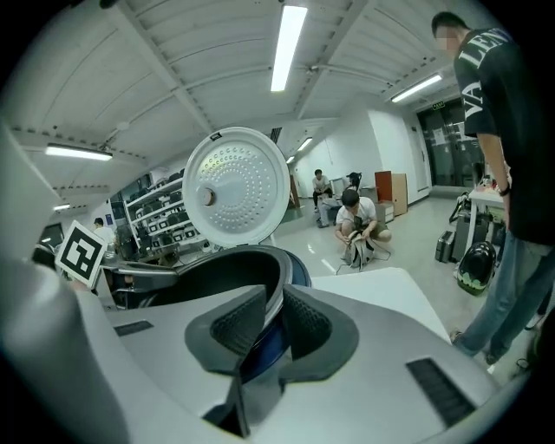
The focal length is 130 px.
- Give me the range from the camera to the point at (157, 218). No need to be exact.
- 2.5 m
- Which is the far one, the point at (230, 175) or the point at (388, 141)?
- the point at (388, 141)
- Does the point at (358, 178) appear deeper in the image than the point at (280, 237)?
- no
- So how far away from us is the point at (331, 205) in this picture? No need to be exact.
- 2.7 m
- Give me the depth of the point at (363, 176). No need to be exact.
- 2.7 m
